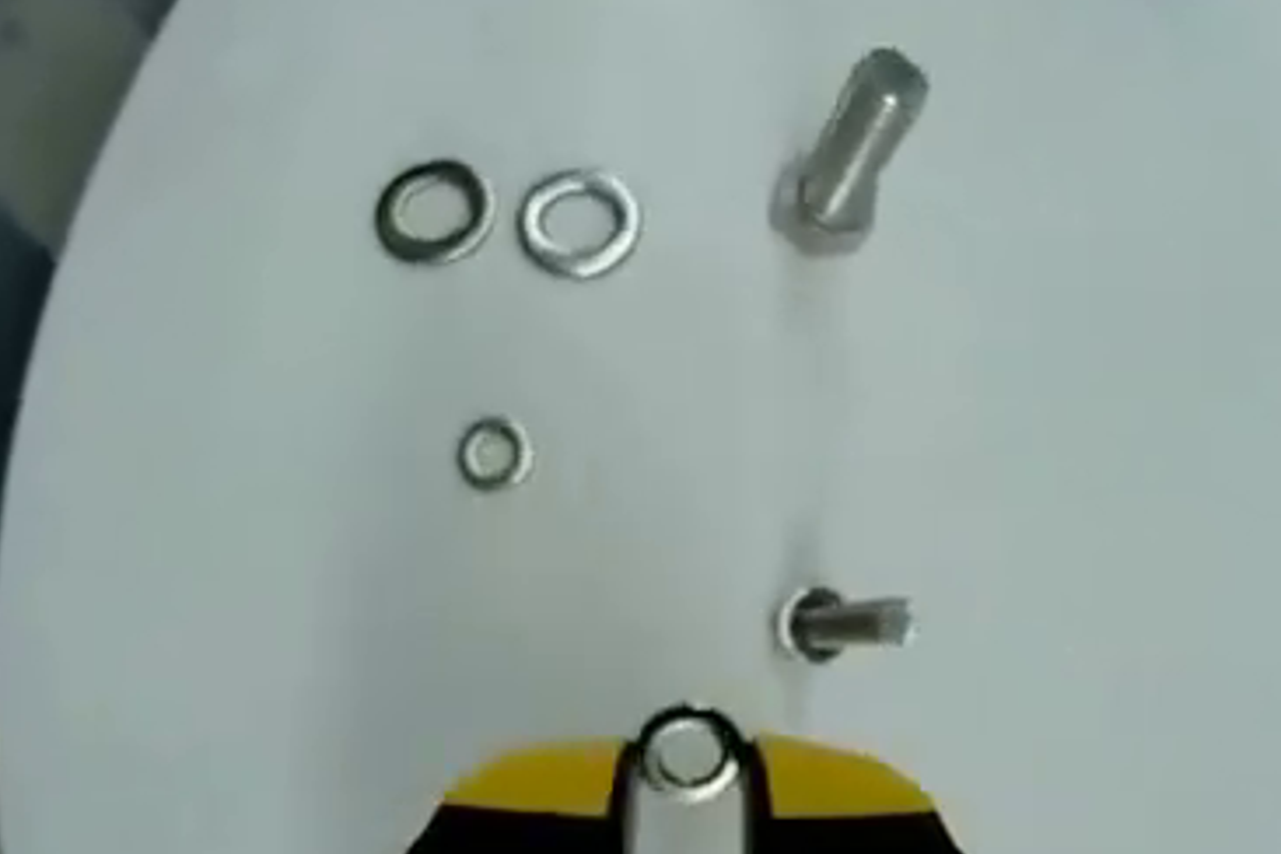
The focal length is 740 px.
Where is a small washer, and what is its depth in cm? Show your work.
Location: (575, 260)
Edge pixels: (519, 224), (638, 224)
Apparent span = 638 − 519 = 119 px
Actual span ≈ 3.4 cm
Distance = focal length × actual span ÷ apparent span = 740 × 3.4 ÷ 119 = 21.1 cm
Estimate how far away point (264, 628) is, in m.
0.171
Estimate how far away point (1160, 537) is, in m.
0.201
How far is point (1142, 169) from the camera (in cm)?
24.3
